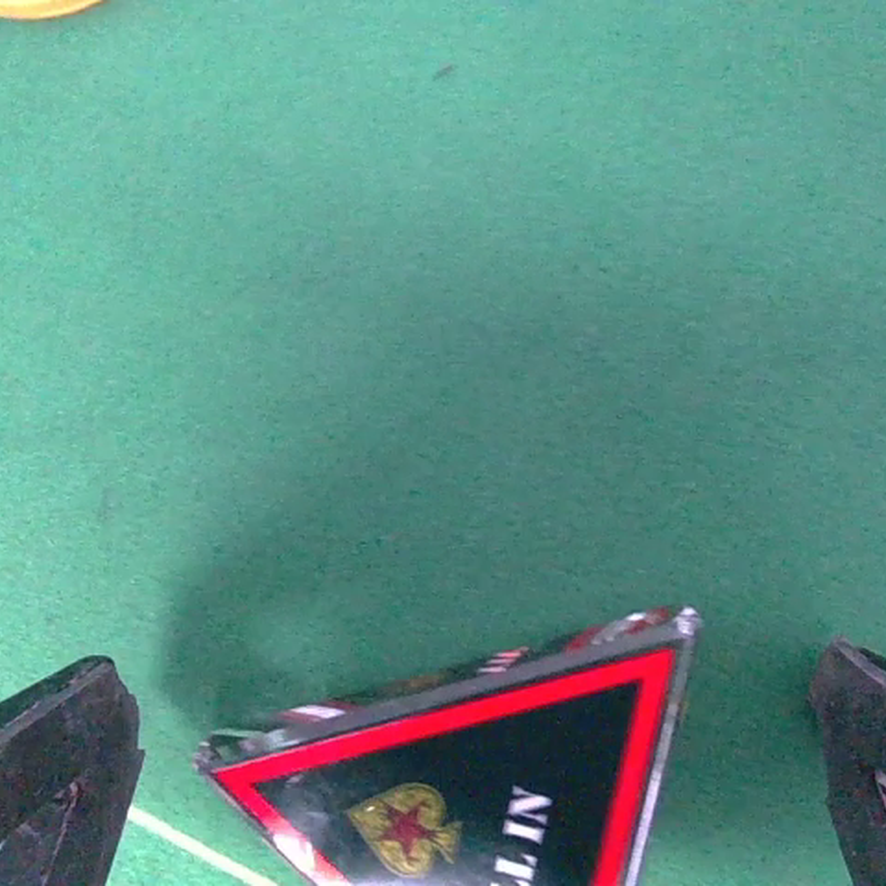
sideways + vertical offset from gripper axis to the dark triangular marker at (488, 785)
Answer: Move the gripper 0.2 cm right and 0.6 cm down.
